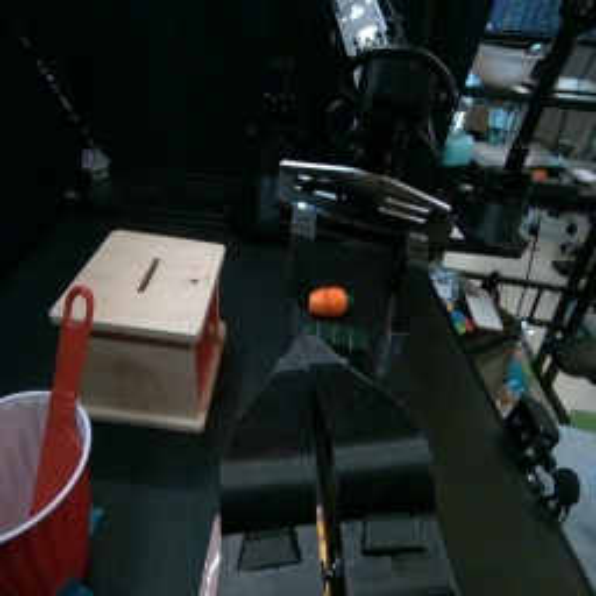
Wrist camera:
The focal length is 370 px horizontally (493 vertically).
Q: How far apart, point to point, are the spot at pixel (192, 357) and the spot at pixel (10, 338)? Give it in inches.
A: 10.9 in
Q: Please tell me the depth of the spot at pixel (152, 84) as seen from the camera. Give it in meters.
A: 0.772 m
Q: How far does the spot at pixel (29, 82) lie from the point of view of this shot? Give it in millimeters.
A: 634 mm
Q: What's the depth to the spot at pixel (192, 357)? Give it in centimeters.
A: 37.9 cm
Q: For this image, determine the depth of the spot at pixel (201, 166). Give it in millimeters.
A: 845 mm
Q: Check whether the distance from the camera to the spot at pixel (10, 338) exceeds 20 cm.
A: Yes
